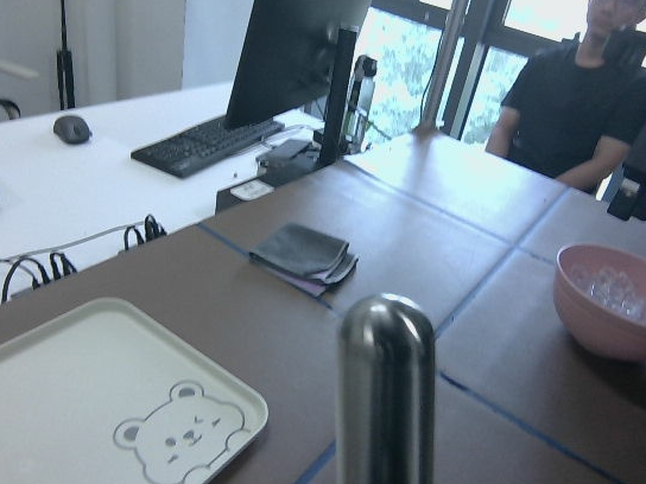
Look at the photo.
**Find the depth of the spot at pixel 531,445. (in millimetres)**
601 mm.

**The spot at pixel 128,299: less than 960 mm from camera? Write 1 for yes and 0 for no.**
1

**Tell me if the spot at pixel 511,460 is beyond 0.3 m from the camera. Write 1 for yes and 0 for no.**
1

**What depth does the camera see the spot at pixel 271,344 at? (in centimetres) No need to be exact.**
67 cm.

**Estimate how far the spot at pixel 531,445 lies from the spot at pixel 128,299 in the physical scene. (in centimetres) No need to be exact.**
50 cm.

